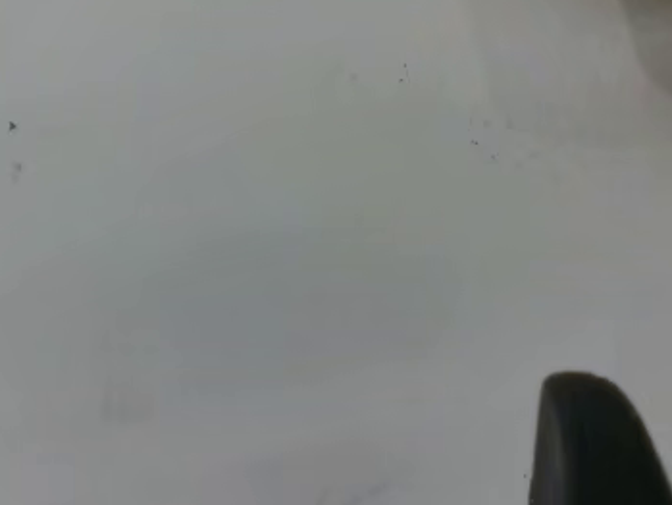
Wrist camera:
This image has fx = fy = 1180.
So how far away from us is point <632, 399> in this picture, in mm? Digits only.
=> 441
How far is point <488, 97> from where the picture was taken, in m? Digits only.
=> 0.490
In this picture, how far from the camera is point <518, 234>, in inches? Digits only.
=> 18.4
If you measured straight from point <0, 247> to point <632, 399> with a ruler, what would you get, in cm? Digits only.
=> 24.8
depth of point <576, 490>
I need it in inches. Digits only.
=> 4.0
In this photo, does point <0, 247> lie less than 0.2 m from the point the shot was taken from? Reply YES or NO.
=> NO
